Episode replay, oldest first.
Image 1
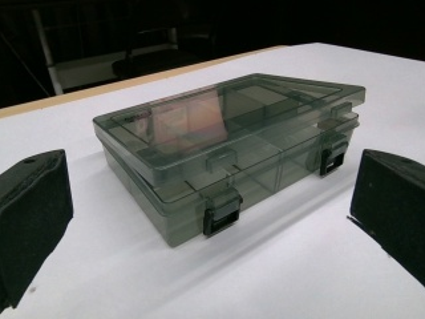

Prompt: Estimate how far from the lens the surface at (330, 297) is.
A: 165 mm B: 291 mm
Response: A

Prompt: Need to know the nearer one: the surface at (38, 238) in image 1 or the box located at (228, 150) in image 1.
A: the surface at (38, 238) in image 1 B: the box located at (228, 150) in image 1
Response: A

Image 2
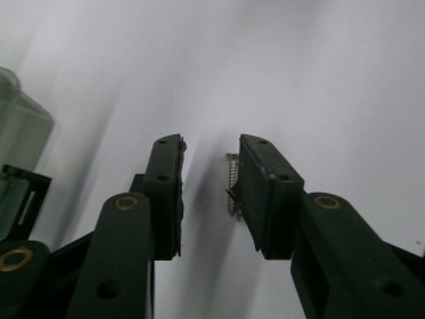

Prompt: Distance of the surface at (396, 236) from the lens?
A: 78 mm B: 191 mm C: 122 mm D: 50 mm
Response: C

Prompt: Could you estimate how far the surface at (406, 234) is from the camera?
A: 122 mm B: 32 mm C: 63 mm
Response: A

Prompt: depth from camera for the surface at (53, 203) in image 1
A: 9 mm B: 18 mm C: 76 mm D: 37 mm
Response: C

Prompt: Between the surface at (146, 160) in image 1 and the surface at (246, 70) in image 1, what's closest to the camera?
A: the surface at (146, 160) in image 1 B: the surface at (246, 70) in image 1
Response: A

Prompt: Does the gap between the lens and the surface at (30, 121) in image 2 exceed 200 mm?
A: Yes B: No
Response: B

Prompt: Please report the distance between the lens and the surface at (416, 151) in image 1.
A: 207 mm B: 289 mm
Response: B

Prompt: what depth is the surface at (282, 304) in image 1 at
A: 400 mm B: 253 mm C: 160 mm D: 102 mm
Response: C

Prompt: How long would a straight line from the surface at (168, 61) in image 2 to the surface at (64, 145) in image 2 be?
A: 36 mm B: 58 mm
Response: B

